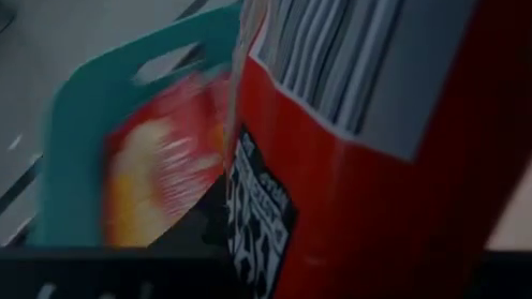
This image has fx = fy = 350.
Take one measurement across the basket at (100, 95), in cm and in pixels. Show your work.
Physical span ≈ 17.3 cm
Edge pixels: (34, 229), (187, 18)
Span in pixels = √((187 - 34)² + (229 - 18)²) = 261 px
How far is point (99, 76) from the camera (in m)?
0.27
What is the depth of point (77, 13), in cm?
205.7
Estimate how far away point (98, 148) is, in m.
0.27
